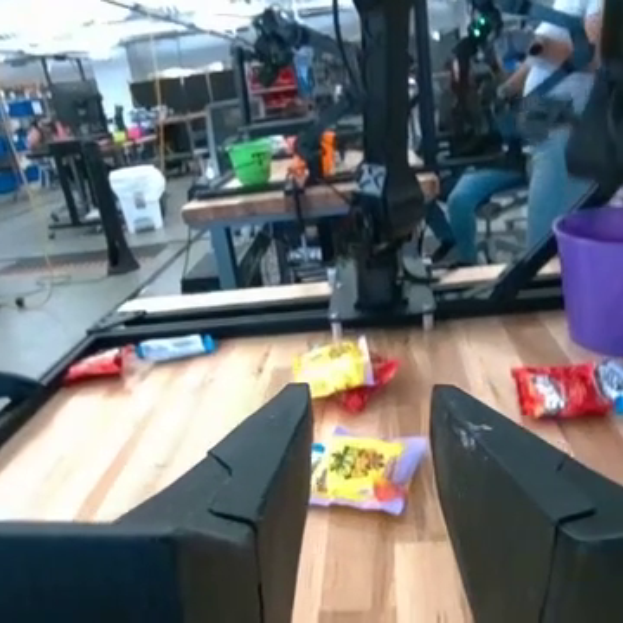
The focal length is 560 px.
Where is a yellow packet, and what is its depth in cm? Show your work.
Position in the image: (331, 366)
Edges: (295, 378), (369, 359)
Size in pixels = sqrt((369 - 295)**2 + (378 - 359)**2) = 76 px
Actual size ~ 7.8 cm
Distance from the camera = focal length * actual size / size in pixels = 560 * 7.8 / 76 = 57.5 cm
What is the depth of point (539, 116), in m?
0.504
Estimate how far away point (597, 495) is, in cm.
6.3
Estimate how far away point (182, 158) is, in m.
5.420
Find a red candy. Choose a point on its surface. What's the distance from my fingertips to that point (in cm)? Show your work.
Where the fingertips would meet: at (377, 414), depth ~ 11.0 cm
Red candy: at (558, 390), depth ~ 47.5 cm
Forward = object depth - fingertip depth = 47.5 - 11.0 = 36.5 cm
Right of the fingertips ~ 18.7 cm
Down from the fingertips ~ 4.4 cm
Distance = sqrt(forward**2 + right**2 + down**2) = sqrt(36.5**2 + 18.7**2 + 4.4**2) = 41.2 cm
